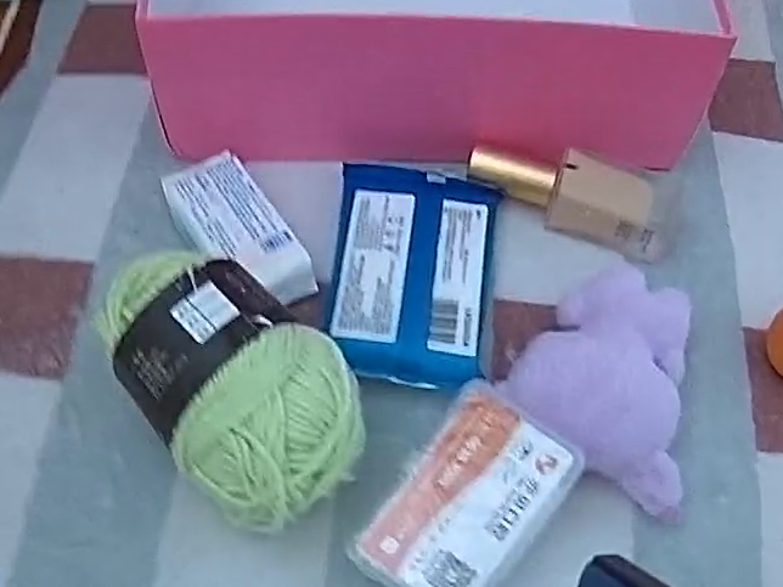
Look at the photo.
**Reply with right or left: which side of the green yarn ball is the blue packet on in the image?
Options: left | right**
right

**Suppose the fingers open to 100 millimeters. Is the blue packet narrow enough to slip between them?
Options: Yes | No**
Yes

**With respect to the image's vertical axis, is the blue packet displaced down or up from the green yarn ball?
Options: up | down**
up

